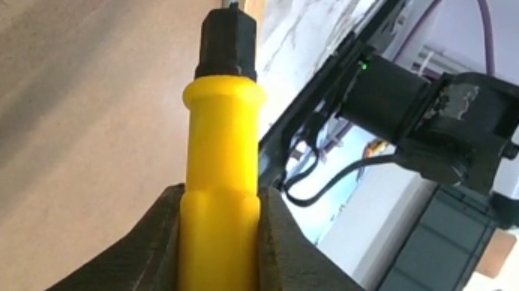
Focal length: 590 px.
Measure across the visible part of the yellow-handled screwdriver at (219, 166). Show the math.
True size ≈ 1.5 cm
Edge pixels: (187, 166), (256, 167)
Size in the image = √((256 − 187)² + (167 − 166)²) = 69 px
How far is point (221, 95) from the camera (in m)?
0.129
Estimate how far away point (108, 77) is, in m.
0.166
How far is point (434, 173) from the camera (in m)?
0.452
